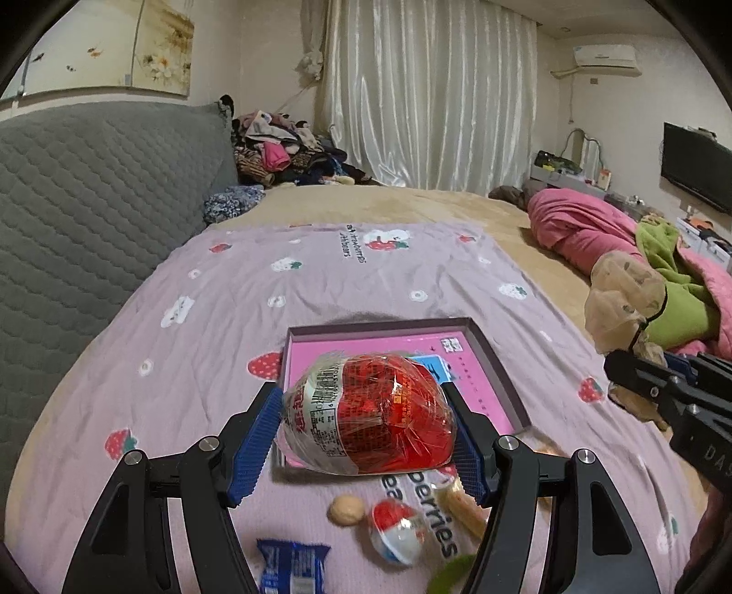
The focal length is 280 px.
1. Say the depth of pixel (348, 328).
0.447 m
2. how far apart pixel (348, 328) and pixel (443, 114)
2.582 m
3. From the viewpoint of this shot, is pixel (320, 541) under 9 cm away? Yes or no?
no
